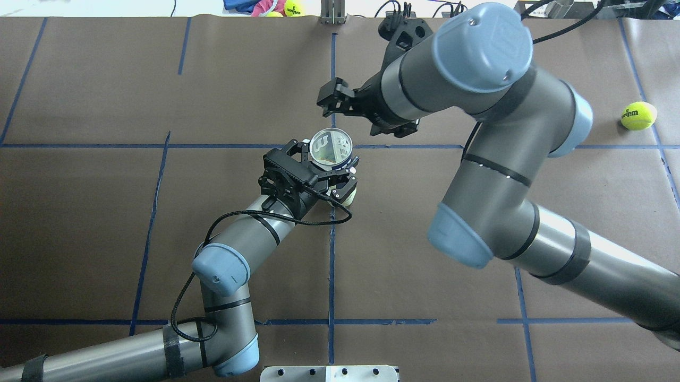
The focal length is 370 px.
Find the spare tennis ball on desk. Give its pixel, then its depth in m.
(291, 8), 1.123 m
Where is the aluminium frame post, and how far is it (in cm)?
(332, 11), 99.2 cm
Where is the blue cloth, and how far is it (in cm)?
(245, 7), 117.1 cm
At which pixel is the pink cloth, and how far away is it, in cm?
(263, 6), 116.0 cm
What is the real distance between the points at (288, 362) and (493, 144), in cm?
58.0
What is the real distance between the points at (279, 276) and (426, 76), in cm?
56.0
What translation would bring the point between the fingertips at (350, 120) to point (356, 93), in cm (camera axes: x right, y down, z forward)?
0.5, -1.7, -10.5
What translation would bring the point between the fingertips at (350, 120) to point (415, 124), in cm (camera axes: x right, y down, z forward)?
9.2, 2.1, -7.4
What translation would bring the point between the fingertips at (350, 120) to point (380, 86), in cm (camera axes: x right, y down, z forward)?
3.2, -1.0, -16.1
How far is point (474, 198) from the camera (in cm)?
38.3
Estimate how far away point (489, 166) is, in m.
0.38
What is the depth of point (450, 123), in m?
0.93
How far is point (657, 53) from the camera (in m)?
1.00
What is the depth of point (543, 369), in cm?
73.0
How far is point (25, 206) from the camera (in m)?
0.83
